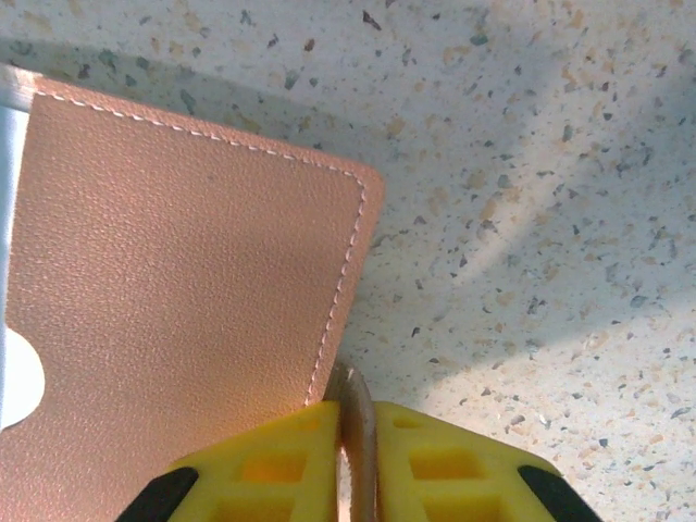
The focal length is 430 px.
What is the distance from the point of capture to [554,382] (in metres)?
0.104

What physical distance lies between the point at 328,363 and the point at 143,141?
2.11 inches

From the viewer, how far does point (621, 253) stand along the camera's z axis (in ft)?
0.314

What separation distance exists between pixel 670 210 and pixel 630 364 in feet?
0.127

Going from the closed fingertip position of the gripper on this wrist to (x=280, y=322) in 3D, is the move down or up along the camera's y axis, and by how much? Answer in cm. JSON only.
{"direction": "up", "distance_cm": 2.3}

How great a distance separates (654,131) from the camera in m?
0.088

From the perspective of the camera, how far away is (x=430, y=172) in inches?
3.41

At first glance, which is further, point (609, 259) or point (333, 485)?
point (609, 259)

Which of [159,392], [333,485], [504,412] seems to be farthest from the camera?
[504,412]

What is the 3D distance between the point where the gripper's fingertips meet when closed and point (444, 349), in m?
0.026

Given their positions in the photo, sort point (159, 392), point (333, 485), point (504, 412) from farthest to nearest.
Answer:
point (504, 412) > point (159, 392) > point (333, 485)

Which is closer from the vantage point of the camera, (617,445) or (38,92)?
(38,92)

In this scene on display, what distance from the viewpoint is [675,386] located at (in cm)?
10.8

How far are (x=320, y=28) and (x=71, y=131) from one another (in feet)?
0.153

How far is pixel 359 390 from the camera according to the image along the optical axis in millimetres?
87

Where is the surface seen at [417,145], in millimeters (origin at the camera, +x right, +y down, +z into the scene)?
(13, -24, 85)

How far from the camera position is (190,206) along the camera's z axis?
7.5cm

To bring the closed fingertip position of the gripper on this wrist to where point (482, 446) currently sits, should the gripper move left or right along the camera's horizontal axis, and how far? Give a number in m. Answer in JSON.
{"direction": "right", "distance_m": 0.020}

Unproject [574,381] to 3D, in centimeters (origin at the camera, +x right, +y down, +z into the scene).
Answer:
(5.6, 2.9, 10.5)

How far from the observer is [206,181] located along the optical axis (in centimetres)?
7.5

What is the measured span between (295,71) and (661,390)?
11.7 centimetres

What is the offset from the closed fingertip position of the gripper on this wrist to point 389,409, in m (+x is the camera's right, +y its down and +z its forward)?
(0.007, -0.006, -0.009)

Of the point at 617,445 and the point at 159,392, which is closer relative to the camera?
the point at 159,392

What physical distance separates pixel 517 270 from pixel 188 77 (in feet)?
0.255

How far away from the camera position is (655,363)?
10.5cm

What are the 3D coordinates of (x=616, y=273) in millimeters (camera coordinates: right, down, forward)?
(61, 2, 97)

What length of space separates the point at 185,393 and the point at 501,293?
71mm
